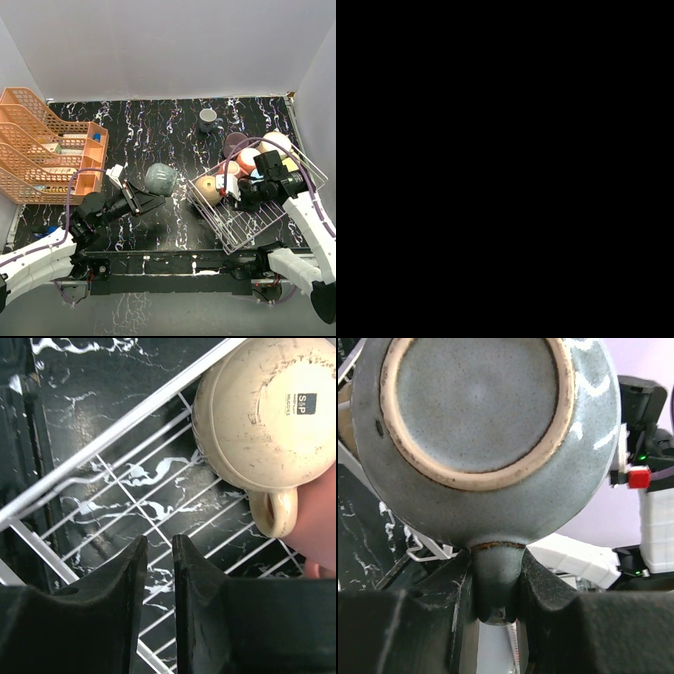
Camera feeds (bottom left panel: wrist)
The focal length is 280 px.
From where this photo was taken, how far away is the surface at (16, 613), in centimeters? 3.8
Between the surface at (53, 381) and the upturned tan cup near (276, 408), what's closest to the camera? upturned tan cup near (276, 408)
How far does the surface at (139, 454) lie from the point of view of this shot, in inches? 10.7
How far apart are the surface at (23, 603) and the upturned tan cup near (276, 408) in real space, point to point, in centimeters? 14.4
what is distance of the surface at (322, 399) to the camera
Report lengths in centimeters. 14.1
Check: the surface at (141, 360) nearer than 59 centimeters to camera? Yep
